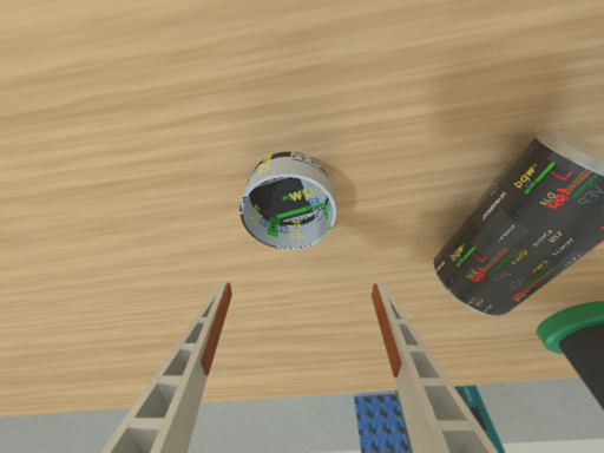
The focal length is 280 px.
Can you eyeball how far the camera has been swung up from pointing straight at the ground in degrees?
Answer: 41
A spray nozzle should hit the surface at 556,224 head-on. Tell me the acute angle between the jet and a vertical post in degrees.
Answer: 35
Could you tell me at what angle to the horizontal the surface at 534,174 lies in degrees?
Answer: 82
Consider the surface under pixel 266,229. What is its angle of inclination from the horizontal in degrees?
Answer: 88
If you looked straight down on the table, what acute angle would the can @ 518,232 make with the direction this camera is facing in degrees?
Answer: 15
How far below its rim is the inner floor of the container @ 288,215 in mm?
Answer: 29
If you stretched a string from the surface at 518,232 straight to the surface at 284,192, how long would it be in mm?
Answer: 153
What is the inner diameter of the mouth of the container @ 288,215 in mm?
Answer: 60
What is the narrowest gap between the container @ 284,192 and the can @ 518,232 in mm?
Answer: 98
